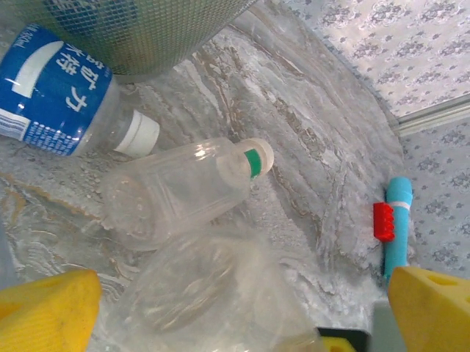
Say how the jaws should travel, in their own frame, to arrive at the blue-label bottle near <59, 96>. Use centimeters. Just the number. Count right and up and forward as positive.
(-9.5, 4.6, 8.1)
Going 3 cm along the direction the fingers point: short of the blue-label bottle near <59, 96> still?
Yes.
